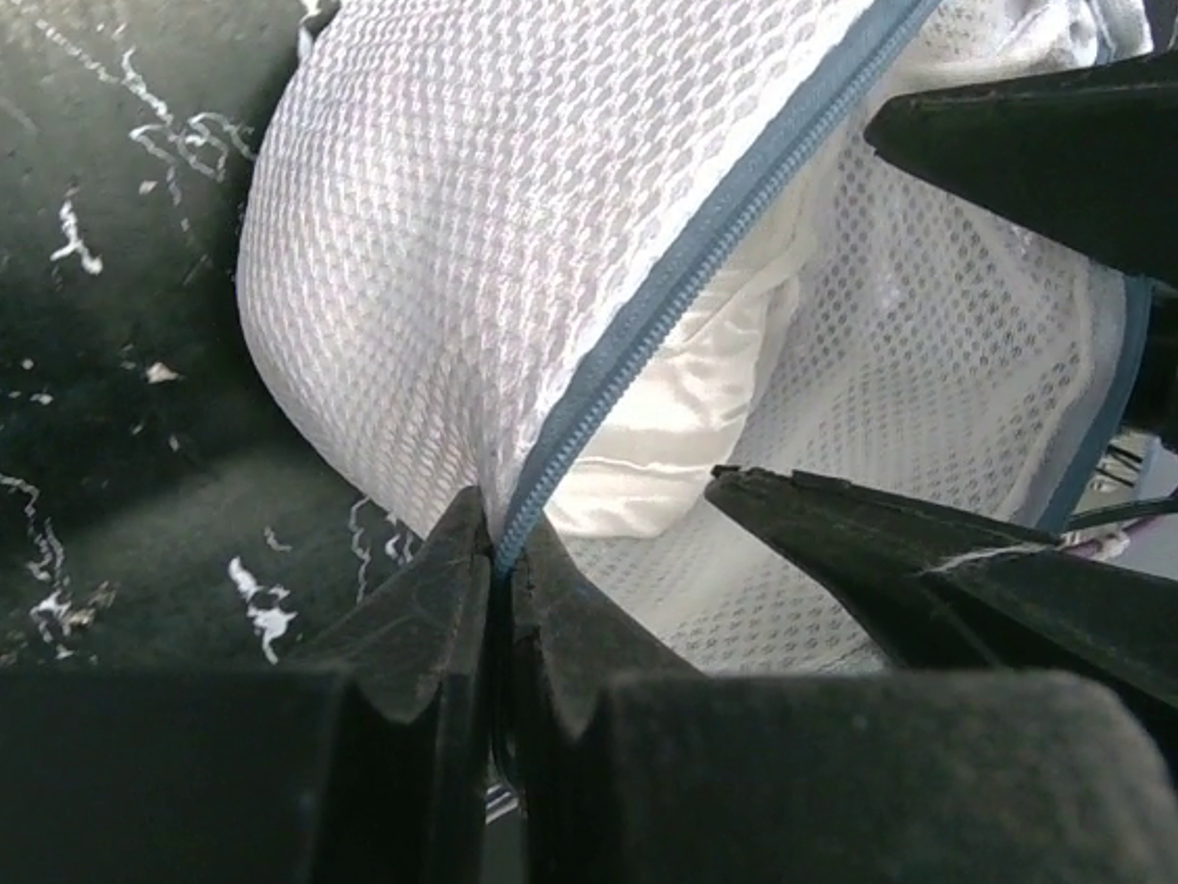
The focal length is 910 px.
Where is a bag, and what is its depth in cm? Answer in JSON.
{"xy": [582, 101], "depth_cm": 12.6}
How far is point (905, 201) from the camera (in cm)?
21.5
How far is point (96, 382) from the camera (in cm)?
20.7
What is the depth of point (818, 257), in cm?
23.4
